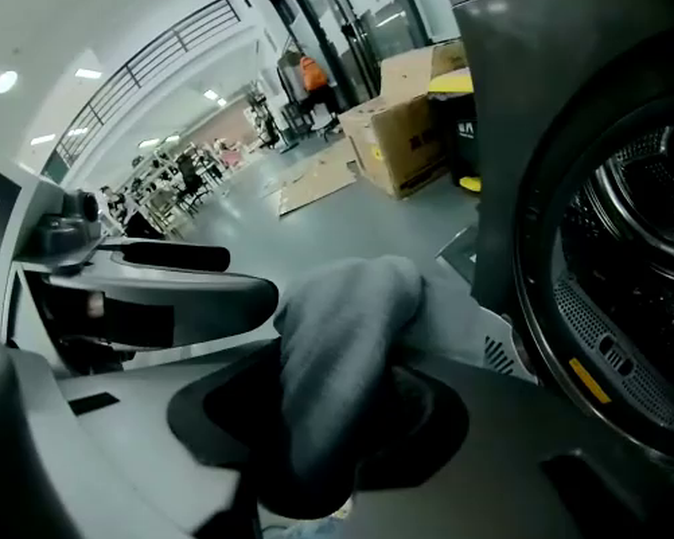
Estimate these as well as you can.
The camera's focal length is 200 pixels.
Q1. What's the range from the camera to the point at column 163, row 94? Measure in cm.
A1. From the viewpoint of this photo, the point at column 163, row 94 is 218.2 cm away.

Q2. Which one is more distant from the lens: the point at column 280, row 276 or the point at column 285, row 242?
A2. In this photo, of the point at column 280, row 276 and the point at column 285, row 242, the more distant one is the point at column 285, row 242.

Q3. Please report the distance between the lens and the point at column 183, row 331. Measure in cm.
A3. Seen from the camera, the point at column 183, row 331 lies at a depth of 7.1 cm.

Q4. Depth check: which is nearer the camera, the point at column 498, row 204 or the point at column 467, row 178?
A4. Between the point at column 498, row 204 and the point at column 467, row 178, the one that comes first in depth is the point at column 498, row 204.

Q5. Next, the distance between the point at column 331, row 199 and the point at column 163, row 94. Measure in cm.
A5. distance from the point at column 331, row 199 to the point at column 163, row 94 is roughly 435.2 cm

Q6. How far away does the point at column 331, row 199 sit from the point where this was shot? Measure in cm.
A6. The camera depth at the point at column 331, row 199 is 133.9 cm.

